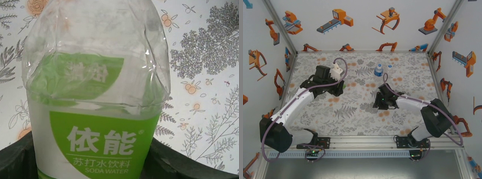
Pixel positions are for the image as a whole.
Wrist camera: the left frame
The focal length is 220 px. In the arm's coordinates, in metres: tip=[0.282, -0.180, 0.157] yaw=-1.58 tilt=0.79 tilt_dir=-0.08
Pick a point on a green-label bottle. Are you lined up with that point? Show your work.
Green-label bottle: pixel (96, 106)
Where the gripper would land, going straight down: (89, 128)
Offset right in the image ≈ -0.001 m
Offset up in the image ≈ 0.021 m
Image right, in the arm's axes = (cos(yaw), sin(yaw)) = (cos(-1.58), sin(-1.58)) = (-0.009, -1.000)
Image up, in the arm's axes = (-sin(yaw), cos(yaw)) = (1.000, -0.009)
Move = offset right × image right + offset up × image up = -0.001 × (-0.009, -1.000) + 0.021 × (1.000, -0.009) = (0.021, 0.001) m
New position = tip + move = (0.282, -0.180) + (0.021, 0.001) = (0.303, -0.179) m
Length of the move = √(0.021² + 0.001²) = 0.021 m
Lined up (within 0.02 m)? 0.021 ≥ 0.02, so no
